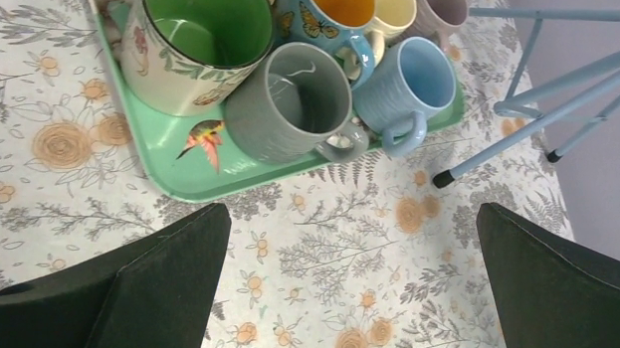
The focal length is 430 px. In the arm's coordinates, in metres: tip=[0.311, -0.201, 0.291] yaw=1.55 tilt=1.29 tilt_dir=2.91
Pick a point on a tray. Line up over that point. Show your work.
Tray: pixel (185, 177)
Where the gripper would land: (166, 266)
Offset right in the picture ≈ 0.004 m
Offset up in the picture ≈ 0.079 m
Picture right, in the arm's axes = (cos(yaw), sin(yaw)) = (cos(1.55), sin(1.55)) = (0.021, 1.000)
Picture up, in the arm's axes = (-sin(yaw), cos(yaw)) = (-1.000, 0.021)
Move = offset right × picture right + offset up × picture up = 0.004 × (0.021, 1.000) + 0.079 × (-1.000, 0.021) = (-0.079, 0.006) m
Target = tip + move = (0.311, -0.201) + (-0.079, 0.006) = (0.232, -0.195) m
Distance to move = √((-0.079)² + 0.006²) = 0.079 m
Lined up before the move (within 0.02 m)? 0.079 ≥ 0.02, so no
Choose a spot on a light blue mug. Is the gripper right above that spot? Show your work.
Light blue mug: pixel (417, 71)
Where the gripper would land: (166, 266)
Offset right in the picture ≈ 0.245 m
Offset up in the picture ≈ 0.246 m
Picture right, in the arm's axes = (cos(yaw), sin(yaw)) = (cos(1.55), sin(1.55)) = (0.021, 1.000)
Picture up, in the arm's axes = (-sin(yaw), cos(yaw)) = (-1.000, 0.021)
Move = offset right × picture right + offset up × picture up = 0.245 × (0.021, 1.000) + 0.246 × (-1.000, 0.021) = (-0.241, 0.250) m
Target = tip + move = (0.311, -0.201) + (-0.241, 0.250) = (0.070, 0.049) m
Distance to move = √((-0.241)² + 0.250²) = 0.347 m
Lined up (within 0.02 m)? 0.347 ≥ 0.02, so no
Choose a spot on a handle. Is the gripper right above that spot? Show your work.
Handle: pixel (396, 148)
Where the gripper would land: (166, 266)
Offset right in the picture ≈ 0.215 m
Offset up in the picture ≈ 0.139 m
Picture right, in the arm's axes = (cos(yaw), sin(yaw)) = (cos(1.55), sin(1.55)) = (0.021, 1.000)
Picture up, in the arm's axes = (-sin(yaw), cos(yaw)) = (-1.000, 0.021)
Move = offset right × picture right + offset up × picture up = 0.215 × (0.021, 1.000) + 0.139 × (-1.000, 0.021) = (-0.134, 0.218) m
Target = tip + move = (0.311, -0.201) + (-0.134, 0.218) = (0.177, 0.017) m
Distance to move = √((-0.134)² + 0.218²) = 0.256 m
Lined up (within 0.02 m)? 0.256 ≥ 0.02, so no
